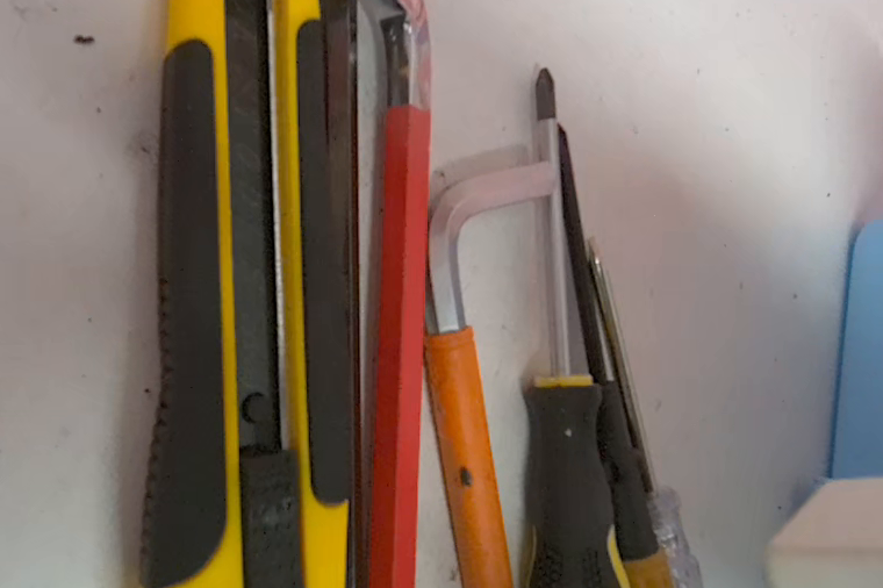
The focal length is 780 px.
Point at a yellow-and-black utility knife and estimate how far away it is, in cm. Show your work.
Pixel: (246, 511)
Opposite edges: (160, 314), (353, 322)
Apparent size = √((353 - 160)² + (322 - 314)²) = 193 px
Physical size ≈ 3.8 cm
Depth = focal length × physical size / apparent size = 780 × 3.8 / 193 = 15.4 cm
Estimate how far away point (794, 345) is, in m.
0.28
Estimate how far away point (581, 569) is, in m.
0.18
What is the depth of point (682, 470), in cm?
24.1
